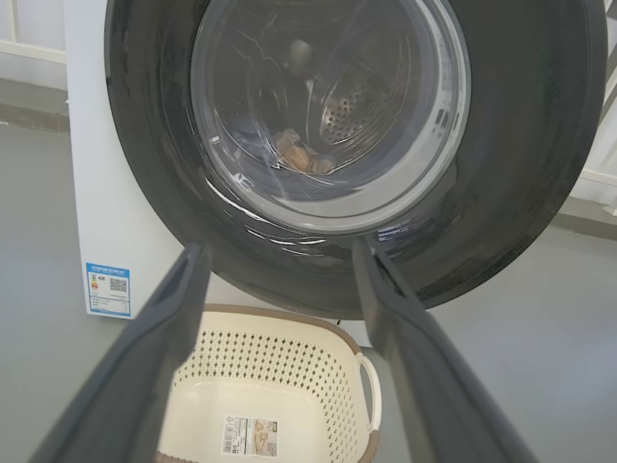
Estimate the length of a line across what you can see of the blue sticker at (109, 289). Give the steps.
Actual size ≈ 6.5 cm
Endpoints: (87, 289), (129, 289)
Size in pixels = 129 − 87 = 42 px
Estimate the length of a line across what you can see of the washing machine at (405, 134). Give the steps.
Actual size ≈ 53.0 cm
Endpoints: (71, 134), (593, 134)
Size in pixels = 593 − 71 = 522 px
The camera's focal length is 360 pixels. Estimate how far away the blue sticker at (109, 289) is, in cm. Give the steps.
Distance = focal length × actual size / size in pixels = 360 × 6.5 / 42 = 55.7 cm
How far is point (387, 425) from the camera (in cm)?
53.4
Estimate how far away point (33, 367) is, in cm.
49.3
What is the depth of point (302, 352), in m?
0.536
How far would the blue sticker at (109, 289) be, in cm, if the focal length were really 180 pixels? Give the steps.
Distance = focal length × actual size / size in pixels = 180 × 6.5 / 42 = 27.9 cm
